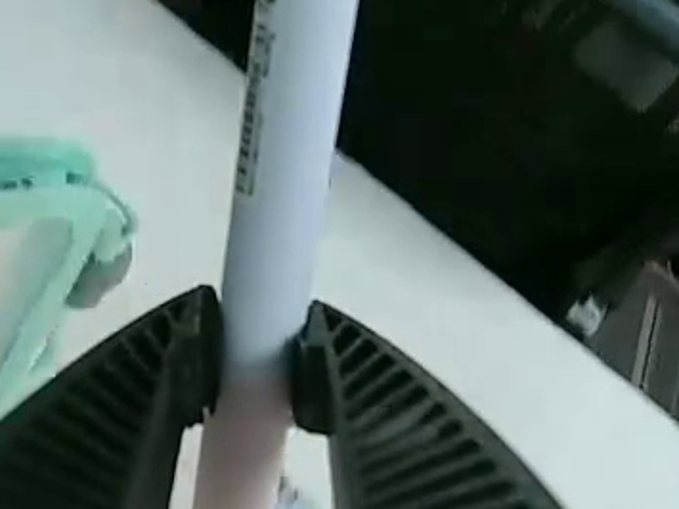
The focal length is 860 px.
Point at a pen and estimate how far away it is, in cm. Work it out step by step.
Position in the image: (272, 100)
Edge pixels: (232, 207), (321, 221)
Size in pixels = sqrt((321 - 232)**2 + (221 - 207)**2) = 90 px
Real size ~ 1.3 cm
Depth = focal length * real size / size in pixels = 860 * 1.3 / 90 = 12.4 cm
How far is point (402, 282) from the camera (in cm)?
53.0
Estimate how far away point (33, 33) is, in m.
0.522
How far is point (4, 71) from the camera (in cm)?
49.4
